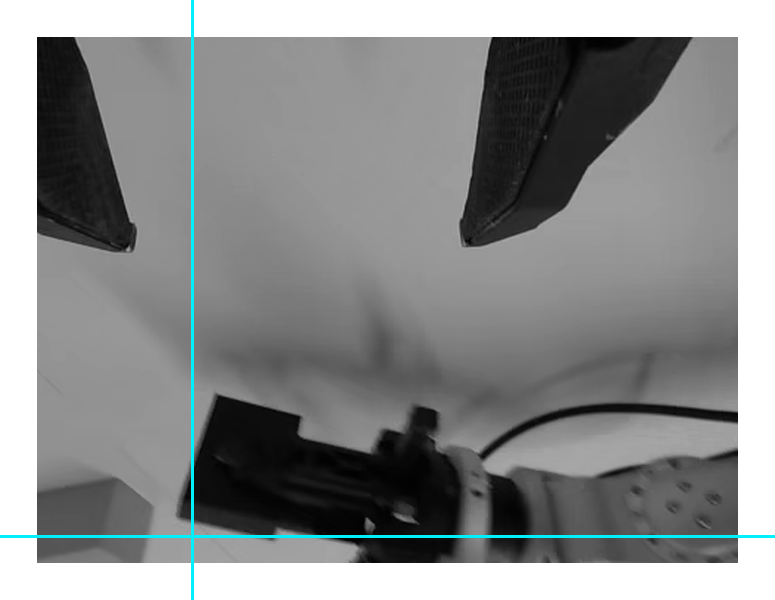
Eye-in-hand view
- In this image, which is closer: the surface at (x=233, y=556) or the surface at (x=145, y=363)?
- the surface at (x=145, y=363)
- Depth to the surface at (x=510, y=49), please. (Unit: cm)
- 7.5 centimetres
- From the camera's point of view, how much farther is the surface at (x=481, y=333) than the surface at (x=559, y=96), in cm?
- 23.5 centimetres
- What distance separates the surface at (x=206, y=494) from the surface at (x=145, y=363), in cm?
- 10.6 centimetres
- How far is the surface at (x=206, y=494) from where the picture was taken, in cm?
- 23.2 centimetres
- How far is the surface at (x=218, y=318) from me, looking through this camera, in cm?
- 28.4 centimetres
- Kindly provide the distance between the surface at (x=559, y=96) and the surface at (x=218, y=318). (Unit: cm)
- 24.7 centimetres
